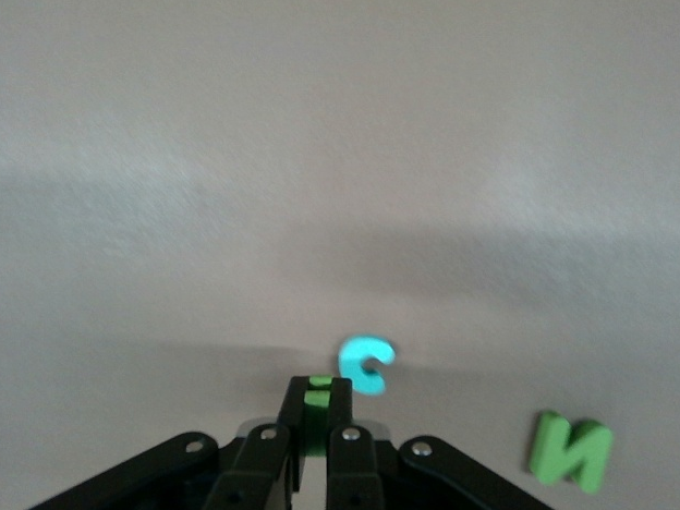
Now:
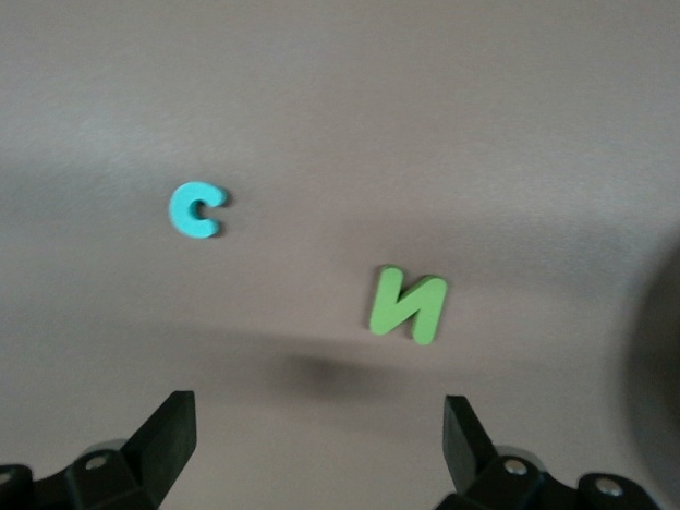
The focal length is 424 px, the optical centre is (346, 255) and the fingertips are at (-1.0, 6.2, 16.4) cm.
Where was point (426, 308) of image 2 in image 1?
[592, 459]
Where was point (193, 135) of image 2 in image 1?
[367, 291]
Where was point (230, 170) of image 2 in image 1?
[400, 324]
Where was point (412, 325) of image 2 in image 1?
[579, 475]
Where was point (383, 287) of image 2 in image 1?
[549, 437]
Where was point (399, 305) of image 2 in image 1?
[565, 455]
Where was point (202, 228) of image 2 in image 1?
[373, 384]
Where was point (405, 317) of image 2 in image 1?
[572, 467]
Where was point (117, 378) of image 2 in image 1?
out of view
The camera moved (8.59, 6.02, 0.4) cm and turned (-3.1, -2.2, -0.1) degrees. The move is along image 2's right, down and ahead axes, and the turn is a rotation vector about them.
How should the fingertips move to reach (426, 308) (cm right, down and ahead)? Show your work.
Match in image 1: (592, 459)
Lens distortion: small
Corrected for the turn = (592, 459) rotated by (3.1, 2.2, 0.1) degrees = (608, 436)
Parallax in x = 608 - 426 = 182 px
Pixels from centre = 608 - 346 = 262 px
Depth = (focal length * move right - pixels from centre * move ahead) / parallax = (424 * 8.59 - 262 * 0.4) / 182 = (3642.16 - 104.8) / 182 = 3537.36 / 182 = 19.4 cm
Right of the camera = (x - centre x) * depth / focal length = (426 - 346) * 19.4 / 424 = 3.7 cm
Down from the camera = (y - centre y) * depth / focal length = (308 - 255) * 19.4 / 424 = 2.4 cm
Offset = (right, down, depth) - fingertips = (3.7, 2.4, 19.4) - (-1.0, 6.2, 16.4) = (4.7, -3.8, 3.0) cm
Between the fingers? no
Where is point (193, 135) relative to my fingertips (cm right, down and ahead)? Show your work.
Match in image 1: (367, 291)
Lens distortion: small
Corrected for the turn = (367, 291) rotated by (3.1, 2.2, 0.1) degrees = (383, 268)
Parallax in x = 383 - 193 = 190 px
Pixels from centre = 383 - 346 = 37 px
Depth = (focal length * move right - pixels from centre * move ahead) / parallax = (424 * 8.59 - 37 * 0.4) / 190 = (3642.16 - 14.8) / 190 = 3627.36 / 190 = 19.1 cm
Right of the camera = (x - centre x) * depth / focal length = (193 - 346) * 19.1 / 424 = -6.9 cm
Down from the camera = (y - centre y) * depth / focal length = (135 - 255) * 19.1 / 424 = -5.4 cm
Offset = (right, down, depth) - fingertips = (-6.9, -5.4, 19.1) - (-1.0, 6.2, 16.4) = (-5.9, -11.6, 2.7) cm
Between the fingers? no
